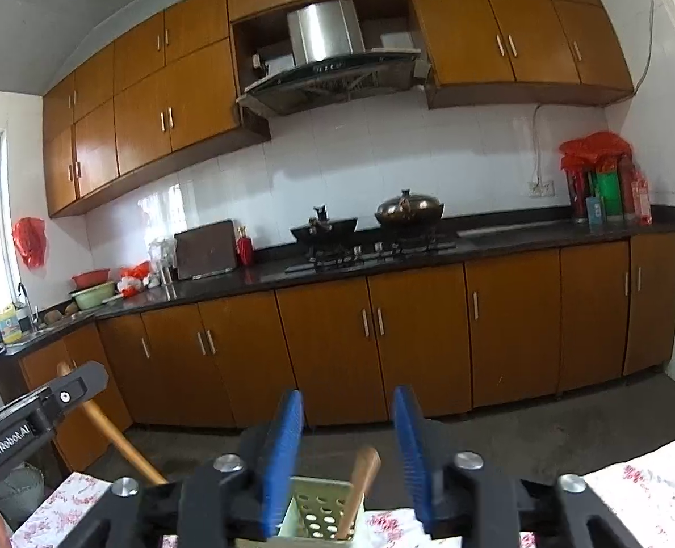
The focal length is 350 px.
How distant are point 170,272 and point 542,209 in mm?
2221

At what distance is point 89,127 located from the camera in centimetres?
163.7

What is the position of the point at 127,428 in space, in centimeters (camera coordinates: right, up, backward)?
(-133.7, -93.3, -175.6)

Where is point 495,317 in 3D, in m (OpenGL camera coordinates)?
(0.625, -0.165, -1.284)

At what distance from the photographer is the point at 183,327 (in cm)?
151.4

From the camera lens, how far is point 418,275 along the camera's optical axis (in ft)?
4.280

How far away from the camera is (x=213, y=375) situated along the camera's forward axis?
1.537 metres

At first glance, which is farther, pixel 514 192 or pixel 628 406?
pixel 514 192

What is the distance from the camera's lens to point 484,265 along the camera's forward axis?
1257 mm

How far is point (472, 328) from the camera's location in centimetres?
130.8

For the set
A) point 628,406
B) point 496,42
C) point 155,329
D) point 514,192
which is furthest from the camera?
point 514,192

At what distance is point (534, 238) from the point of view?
128.1 centimetres

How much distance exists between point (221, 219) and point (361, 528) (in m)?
2.001

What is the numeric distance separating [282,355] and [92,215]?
1985 mm

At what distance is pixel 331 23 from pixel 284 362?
5.320ft

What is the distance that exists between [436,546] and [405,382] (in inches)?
45.07

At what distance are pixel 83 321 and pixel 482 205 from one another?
2.257 m

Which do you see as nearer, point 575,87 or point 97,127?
point 575,87

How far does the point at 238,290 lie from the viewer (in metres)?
1.437

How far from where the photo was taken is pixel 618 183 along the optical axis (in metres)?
1.345

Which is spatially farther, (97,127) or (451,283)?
(97,127)

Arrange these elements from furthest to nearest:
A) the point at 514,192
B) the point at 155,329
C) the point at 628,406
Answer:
the point at 514,192, the point at 155,329, the point at 628,406

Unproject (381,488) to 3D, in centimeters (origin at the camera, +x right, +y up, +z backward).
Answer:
(15.8, -77.8, -109.7)
